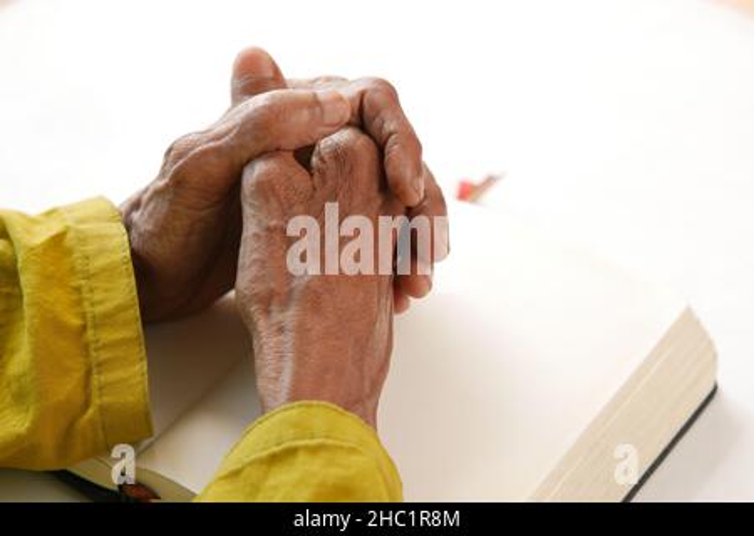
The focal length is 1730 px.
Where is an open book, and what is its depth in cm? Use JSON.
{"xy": [468, 376], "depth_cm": 87.4}
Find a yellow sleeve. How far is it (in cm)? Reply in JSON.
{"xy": [307, 459], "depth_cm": 74.7}
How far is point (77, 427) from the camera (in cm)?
80.1
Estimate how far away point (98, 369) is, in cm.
80.3
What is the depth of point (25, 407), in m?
0.79
